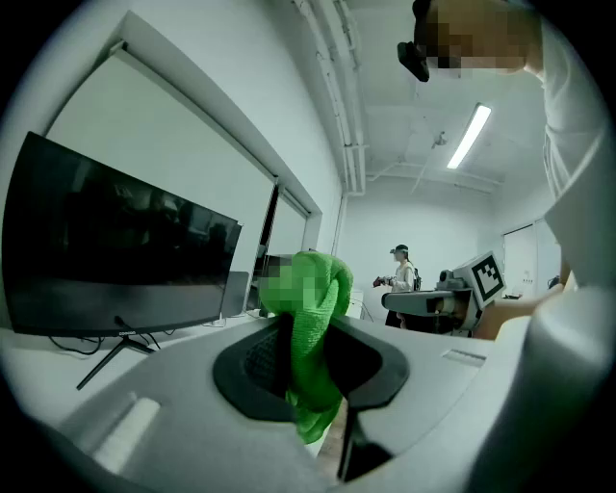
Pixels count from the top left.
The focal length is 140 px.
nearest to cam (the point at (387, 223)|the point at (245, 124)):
the point at (245, 124)
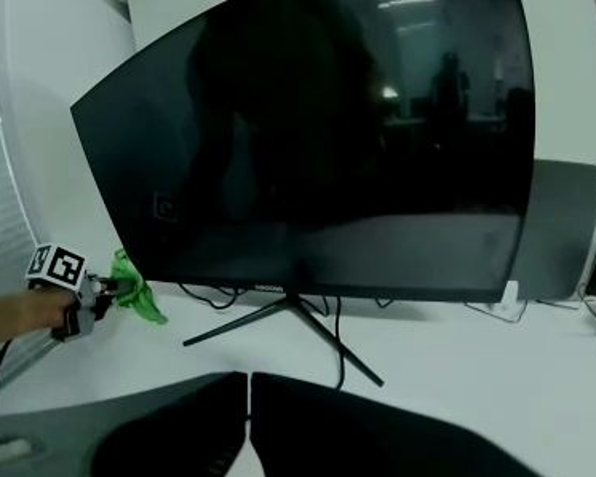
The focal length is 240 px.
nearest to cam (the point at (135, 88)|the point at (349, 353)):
the point at (135, 88)
